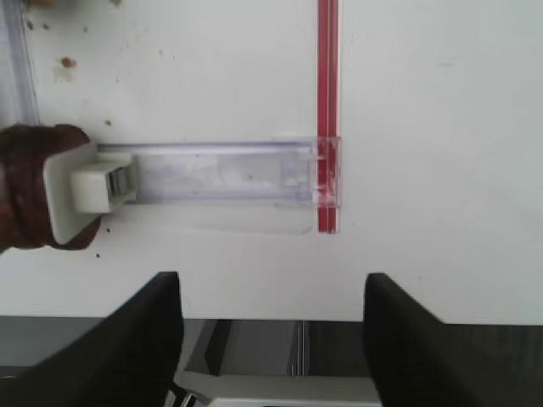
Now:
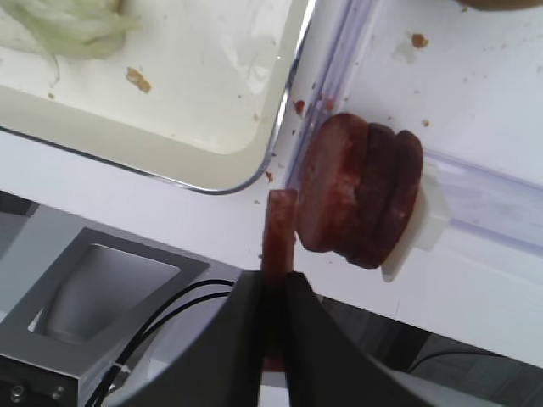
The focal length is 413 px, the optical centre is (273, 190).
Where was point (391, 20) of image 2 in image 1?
[41, 55]
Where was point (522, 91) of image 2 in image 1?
[161, 74]
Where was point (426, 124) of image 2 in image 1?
[108, 123]
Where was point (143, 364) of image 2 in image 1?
out of view
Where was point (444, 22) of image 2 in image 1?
[77, 43]
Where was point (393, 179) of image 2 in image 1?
[25, 155]
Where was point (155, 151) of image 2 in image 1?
out of view
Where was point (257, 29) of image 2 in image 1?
out of view
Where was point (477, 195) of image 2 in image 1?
[182, 169]
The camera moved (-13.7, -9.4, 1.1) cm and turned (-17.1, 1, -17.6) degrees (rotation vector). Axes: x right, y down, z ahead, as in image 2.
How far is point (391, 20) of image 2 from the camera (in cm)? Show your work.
Match in image 1: (41, 55)
Lens distortion: small
Corrected for the turn = (41, 55) rotated by (17.1, -1, 17.6) degrees = (69, -187)
Parallax in x = 69 - 391 = -322 px
Pixels from centre = 69 - 273 = -204 px
Depth = (focal length · move right - pixels from centre · move ahead) / parallax = (413 · (-13.7) - (-204) · 1.1) / (-322) = (-5658.1 - (-224.4)) / (-322) = -5433.7 / (-322) = 16.9 cm
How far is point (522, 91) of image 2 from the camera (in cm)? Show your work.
Match in image 1: (161, 74)
Lens distortion: small
Corrected for the turn = (161, 74) rotated by (17.1, -1, 17.6) degrees = (203, -112)
Parallax in x = 203 - 522 = -319 px
Pixels from centre = 203 - 273 = -70 px
Depth = (focal length · move right - pixels from centre · move ahead) / parallax = (413 · (-13.7) - (-70) · 1.1) / (-319) = (-5658.1 - (-77)) / (-319) = -5581.1 / (-319) = 17.5 cm
